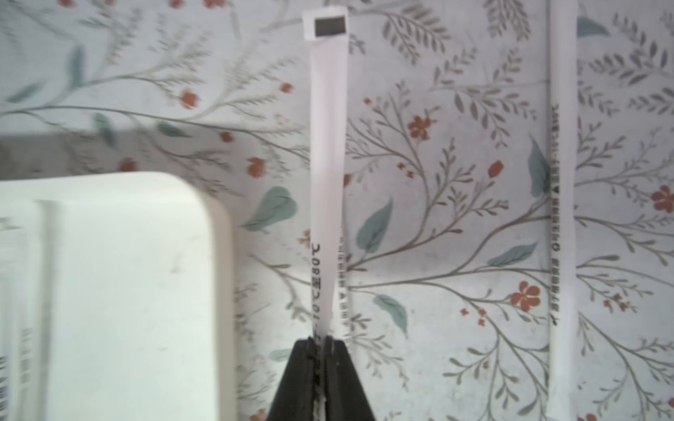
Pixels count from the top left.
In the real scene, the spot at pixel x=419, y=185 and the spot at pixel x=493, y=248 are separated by 5.3cm, point to point.
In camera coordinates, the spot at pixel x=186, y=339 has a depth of 15.3cm.
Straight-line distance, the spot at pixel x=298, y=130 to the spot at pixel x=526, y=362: 17.9cm.
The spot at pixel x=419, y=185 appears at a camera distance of 15.9cm.
